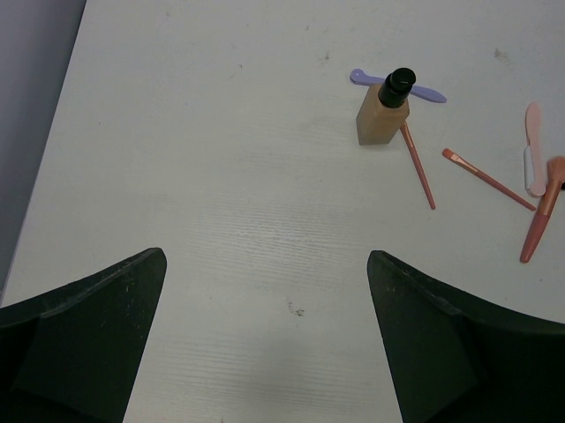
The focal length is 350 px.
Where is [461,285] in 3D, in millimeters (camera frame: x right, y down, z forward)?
(173, 65, 323)

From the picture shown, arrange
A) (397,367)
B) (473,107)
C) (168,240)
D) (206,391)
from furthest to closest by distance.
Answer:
(473,107)
(168,240)
(206,391)
(397,367)

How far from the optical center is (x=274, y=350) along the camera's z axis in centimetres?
31.3

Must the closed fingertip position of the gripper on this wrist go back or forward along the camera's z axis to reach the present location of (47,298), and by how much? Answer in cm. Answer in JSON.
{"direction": "back", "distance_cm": 6.0}

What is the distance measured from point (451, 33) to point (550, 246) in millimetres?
248

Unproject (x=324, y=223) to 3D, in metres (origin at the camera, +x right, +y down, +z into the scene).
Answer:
(0.045, 0.006, 0.337)

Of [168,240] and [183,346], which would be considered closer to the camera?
[183,346]

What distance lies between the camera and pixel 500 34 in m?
0.379

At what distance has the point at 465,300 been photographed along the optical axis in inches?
3.47

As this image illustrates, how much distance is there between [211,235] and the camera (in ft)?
1.101

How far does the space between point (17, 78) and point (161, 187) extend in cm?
20.5

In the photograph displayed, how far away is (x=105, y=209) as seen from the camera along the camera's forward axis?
0.343 m

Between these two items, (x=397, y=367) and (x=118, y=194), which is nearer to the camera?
(x=397, y=367)

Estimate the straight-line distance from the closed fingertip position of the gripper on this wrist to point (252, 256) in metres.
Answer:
0.184

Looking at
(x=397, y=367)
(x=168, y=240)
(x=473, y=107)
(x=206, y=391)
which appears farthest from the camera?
(x=473, y=107)

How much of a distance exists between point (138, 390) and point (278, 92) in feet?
1.054

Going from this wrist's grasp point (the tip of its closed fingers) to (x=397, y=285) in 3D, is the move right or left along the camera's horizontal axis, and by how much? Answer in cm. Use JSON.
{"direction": "right", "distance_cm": 4.5}

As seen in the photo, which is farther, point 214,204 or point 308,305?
point 214,204

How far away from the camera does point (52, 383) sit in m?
0.077

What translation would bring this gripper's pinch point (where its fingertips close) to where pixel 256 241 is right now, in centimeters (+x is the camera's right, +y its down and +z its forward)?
(-1.5, 0.7, 18.5)

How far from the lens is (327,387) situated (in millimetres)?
306

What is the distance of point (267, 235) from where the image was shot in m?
0.335

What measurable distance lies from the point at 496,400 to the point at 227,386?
28.3 cm

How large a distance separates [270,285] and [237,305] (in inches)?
1.40

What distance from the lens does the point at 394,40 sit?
37.9cm

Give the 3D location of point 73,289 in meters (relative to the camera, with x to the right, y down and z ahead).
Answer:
(-0.057, 0.020, 0.096)

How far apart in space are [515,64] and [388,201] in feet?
0.700
